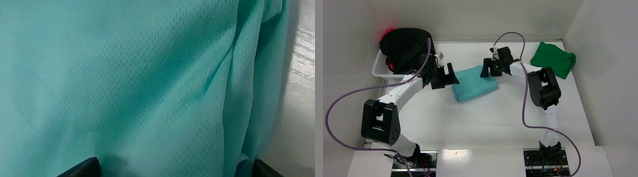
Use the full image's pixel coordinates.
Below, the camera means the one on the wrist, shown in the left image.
The teal cloth at pixel <74, 61> lies ahead of the gripper tips, along the gripper axis, by 0.8 in.
The lateral move that lines the hand up with the teal cloth at pixel <74, 61> is 1.5 in to the left.
